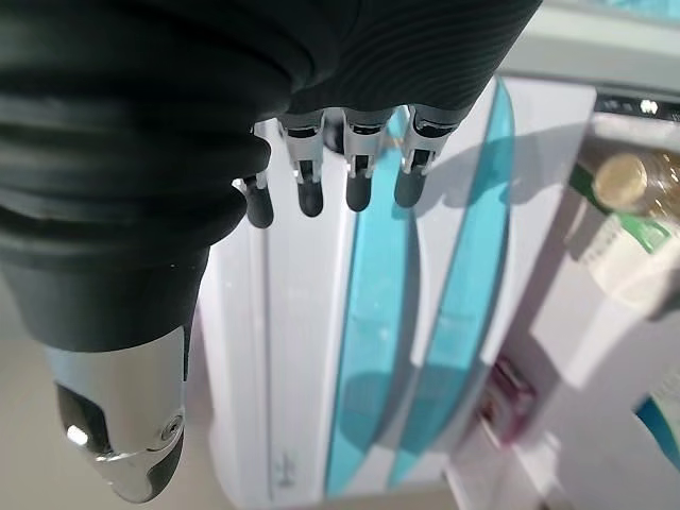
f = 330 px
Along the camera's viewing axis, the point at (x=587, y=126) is 21.8 cm out.
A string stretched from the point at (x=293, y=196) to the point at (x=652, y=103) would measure 24.8 cm.
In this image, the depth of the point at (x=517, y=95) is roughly 20.6 cm.
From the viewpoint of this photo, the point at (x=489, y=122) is 20.8 cm away.
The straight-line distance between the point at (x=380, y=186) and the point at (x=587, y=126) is 14.1 cm.
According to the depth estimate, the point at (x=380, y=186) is 22.2 cm from the camera.
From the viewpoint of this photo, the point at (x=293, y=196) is 23.7 cm away.
